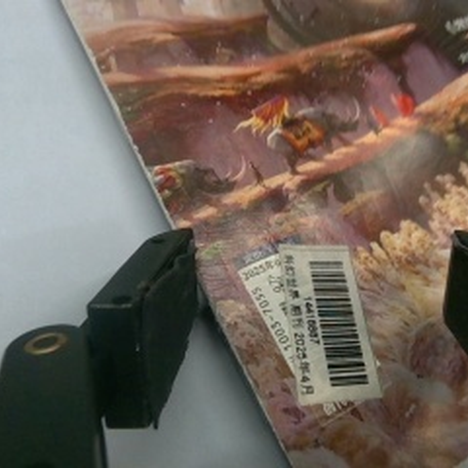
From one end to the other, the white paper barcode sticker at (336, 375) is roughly 3.4cm.
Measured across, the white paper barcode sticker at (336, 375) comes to 1.7cm.
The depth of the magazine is 13.1cm.
